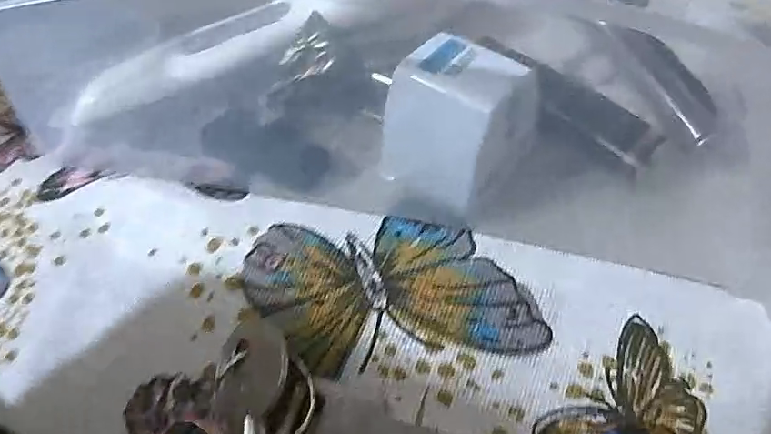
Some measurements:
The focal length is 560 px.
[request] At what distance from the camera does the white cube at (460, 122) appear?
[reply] 11.8 cm
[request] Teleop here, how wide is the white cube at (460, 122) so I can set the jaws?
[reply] 3.2 cm
